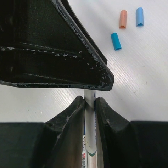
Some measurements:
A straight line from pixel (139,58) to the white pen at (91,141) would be 0.167 m long.
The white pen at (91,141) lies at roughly 0.161 m from the camera.
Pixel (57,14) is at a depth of 0.087 m.
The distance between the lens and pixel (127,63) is 0.248 m.
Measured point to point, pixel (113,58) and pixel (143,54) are 0.054 m apart.
